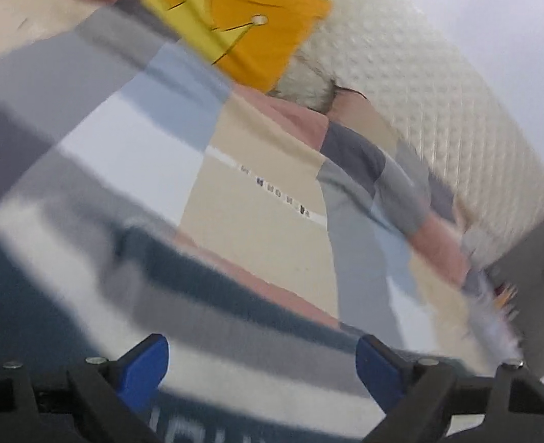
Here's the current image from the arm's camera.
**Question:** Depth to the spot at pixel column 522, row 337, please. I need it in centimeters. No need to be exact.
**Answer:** ~147 centimeters

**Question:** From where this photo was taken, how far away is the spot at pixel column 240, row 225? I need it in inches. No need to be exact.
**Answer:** ~20 inches

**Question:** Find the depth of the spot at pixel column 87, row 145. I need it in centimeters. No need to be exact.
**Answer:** ~41 centimeters

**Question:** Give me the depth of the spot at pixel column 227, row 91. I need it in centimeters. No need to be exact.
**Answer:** ~75 centimeters

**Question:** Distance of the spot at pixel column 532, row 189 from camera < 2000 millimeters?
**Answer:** yes

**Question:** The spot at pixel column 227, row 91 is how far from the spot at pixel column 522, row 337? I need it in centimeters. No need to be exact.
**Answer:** ~167 centimeters

